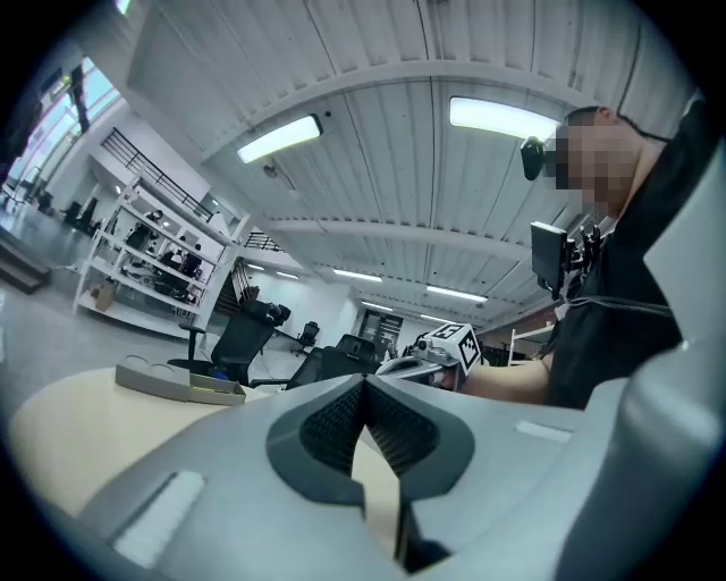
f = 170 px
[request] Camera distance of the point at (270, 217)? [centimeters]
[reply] Roughly 339.1 centimeters.
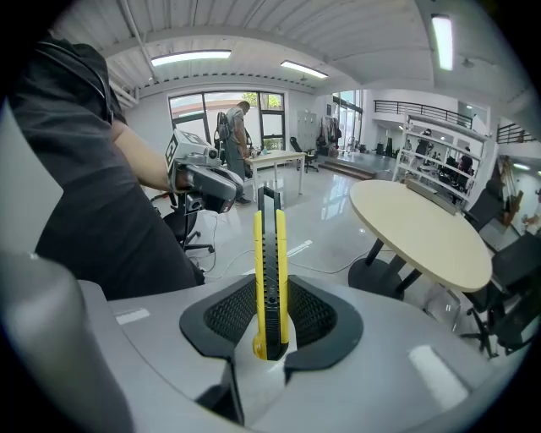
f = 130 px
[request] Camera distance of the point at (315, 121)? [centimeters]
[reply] Roughly 375.7 centimeters.
